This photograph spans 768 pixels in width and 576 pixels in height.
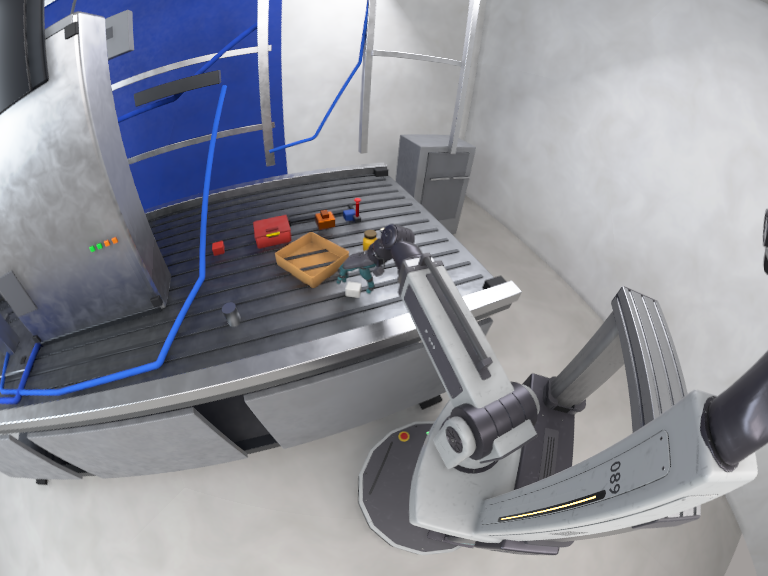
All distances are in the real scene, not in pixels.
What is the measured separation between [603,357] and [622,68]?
2307mm

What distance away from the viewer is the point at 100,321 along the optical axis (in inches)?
27.26

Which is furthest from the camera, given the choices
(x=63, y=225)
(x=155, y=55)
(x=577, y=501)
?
(x=155, y=55)

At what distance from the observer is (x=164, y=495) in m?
0.957

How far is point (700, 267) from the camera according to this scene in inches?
45.88

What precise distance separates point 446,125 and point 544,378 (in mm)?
3123

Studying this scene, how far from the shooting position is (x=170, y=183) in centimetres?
216.5

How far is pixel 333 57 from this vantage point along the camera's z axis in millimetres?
2051

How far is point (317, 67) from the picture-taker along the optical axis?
2067 millimetres

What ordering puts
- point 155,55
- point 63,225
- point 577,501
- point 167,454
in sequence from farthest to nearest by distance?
point 155,55
point 167,454
point 63,225
point 577,501

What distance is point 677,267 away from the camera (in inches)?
53.07

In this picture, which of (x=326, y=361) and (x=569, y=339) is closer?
(x=326, y=361)

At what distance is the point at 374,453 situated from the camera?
110.4 cm

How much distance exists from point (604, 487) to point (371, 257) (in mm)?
709

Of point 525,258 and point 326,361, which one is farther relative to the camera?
point 525,258

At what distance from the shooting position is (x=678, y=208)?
48.98 inches

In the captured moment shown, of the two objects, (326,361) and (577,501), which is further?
(326,361)

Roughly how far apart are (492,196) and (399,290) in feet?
9.377

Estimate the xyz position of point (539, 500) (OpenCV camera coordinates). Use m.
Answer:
(0.212, 0.290, 0.290)

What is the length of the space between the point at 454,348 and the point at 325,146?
2698mm

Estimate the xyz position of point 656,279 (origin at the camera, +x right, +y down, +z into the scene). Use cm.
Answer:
(203.2, -6.3, 153.6)

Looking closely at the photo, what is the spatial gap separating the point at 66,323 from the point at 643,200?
10.698ft

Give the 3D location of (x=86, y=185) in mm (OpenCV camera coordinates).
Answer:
(-764, -263, 447)
